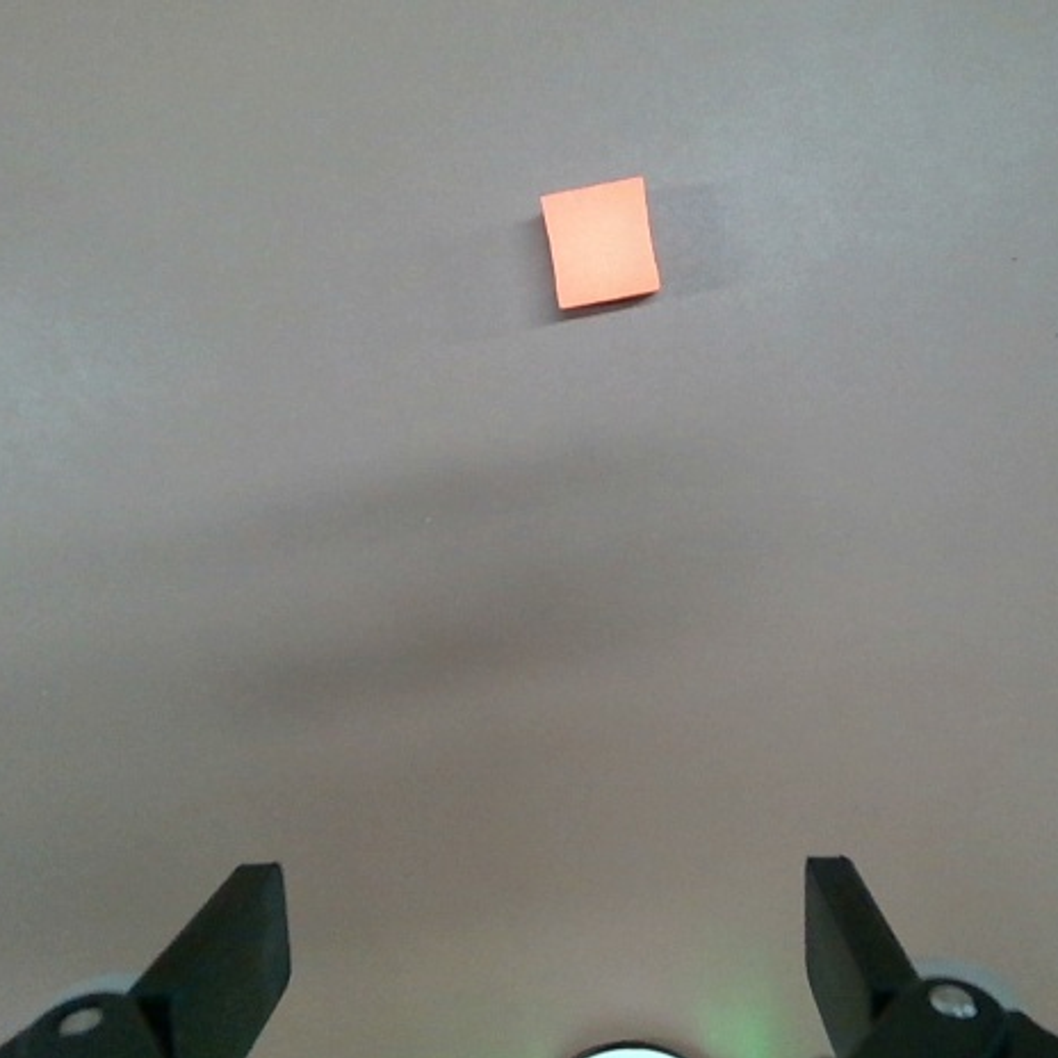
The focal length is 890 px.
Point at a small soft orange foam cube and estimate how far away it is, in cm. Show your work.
Position in the image: (596, 226)
Edges: (591, 185), (611, 299)
Size in the image = sqrt((611 - 591)^2 + (299 - 185)^2) = 116 px
Physical size ≈ 6.4 cm
Distance = focal length * physical size / size in the image = 890 * 6.4 / 116 = 49.1 cm
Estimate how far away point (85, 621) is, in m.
0.616
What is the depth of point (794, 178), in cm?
53.9
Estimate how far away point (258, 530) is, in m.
0.598
